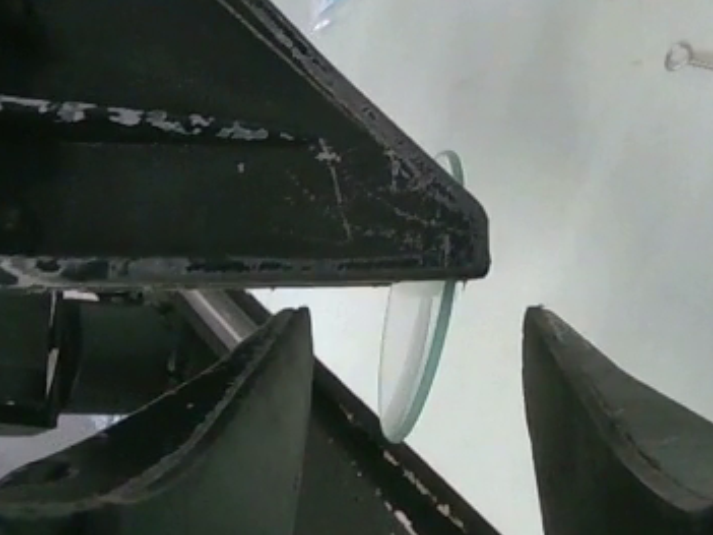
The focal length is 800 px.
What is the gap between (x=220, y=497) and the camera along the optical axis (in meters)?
0.088

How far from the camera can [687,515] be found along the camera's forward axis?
0.058m

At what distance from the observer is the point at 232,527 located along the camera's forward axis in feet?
0.307

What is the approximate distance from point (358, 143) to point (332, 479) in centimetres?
25.0

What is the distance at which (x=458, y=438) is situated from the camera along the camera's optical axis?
304 millimetres

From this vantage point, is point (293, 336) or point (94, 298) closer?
point (293, 336)

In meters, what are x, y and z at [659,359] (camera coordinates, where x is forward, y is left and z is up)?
(0.242, -0.095, -0.029)

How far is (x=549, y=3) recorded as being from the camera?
29.6 cm

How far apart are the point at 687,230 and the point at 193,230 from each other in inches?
6.83

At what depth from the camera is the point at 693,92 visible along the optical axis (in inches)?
9.59

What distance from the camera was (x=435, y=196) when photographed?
132 millimetres

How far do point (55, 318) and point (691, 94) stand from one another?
31.0cm

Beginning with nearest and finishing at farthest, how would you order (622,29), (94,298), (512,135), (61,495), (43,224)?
(61,495), (43,224), (622,29), (512,135), (94,298)

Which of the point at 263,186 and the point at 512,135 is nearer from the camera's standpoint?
the point at 263,186

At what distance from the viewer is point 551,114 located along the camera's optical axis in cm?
28.8

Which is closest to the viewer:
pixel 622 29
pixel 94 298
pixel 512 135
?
pixel 622 29

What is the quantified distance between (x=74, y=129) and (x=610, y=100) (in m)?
0.203

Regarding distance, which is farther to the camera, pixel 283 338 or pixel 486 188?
pixel 486 188

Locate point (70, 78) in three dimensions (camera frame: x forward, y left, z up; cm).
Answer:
(12.0, 4.2, 2.8)

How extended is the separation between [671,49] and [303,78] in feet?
0.565

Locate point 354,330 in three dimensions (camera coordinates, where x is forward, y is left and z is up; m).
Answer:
(0.362, 0.000, -0.028)

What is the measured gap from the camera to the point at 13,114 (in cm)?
11.0

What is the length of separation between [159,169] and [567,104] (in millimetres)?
198
